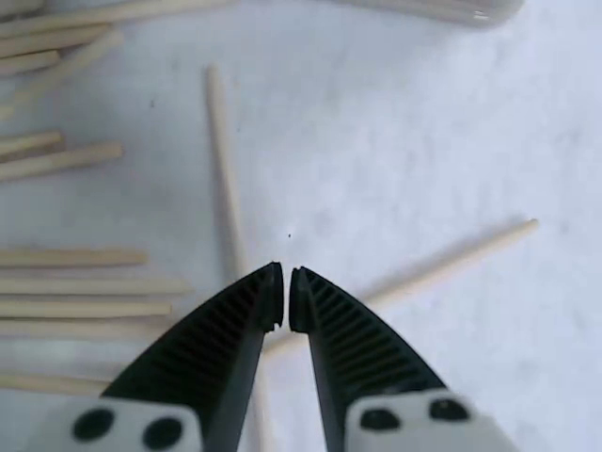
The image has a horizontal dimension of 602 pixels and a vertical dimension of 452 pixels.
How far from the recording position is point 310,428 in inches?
6.02

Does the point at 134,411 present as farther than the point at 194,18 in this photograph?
No

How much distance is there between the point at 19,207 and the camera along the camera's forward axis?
0.146 m

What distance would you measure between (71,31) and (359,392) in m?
0.149

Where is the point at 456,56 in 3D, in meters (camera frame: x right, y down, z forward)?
(0.054, -0.062, 0.156)

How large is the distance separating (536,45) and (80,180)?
0.172 metres

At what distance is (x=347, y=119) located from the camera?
0.154 meters

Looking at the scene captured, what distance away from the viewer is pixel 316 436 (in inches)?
6.03

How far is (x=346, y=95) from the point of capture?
0.503ft

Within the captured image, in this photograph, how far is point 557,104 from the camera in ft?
0.519

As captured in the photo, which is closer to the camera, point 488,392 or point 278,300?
point 278,300

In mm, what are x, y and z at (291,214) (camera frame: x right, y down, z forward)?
(-6, -4, 152)

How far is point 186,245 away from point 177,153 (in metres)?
0.033

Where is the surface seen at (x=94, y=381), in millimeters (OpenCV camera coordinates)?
(-74, 54, 148)

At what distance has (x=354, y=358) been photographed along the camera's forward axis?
0.091 m

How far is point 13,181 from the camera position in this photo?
0.479 feet

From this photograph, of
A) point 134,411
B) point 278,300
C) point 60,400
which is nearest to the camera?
point 134,411

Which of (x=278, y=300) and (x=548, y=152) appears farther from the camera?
(x=548, y=152)

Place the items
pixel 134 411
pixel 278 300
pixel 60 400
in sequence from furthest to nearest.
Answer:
1. pixel 60 400
2. pixel 278 300
3. pixel 134 411

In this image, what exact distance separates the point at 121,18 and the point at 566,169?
6.65 inches

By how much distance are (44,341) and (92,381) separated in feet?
0.071

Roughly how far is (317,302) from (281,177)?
57 millimetres

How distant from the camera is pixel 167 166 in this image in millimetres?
150
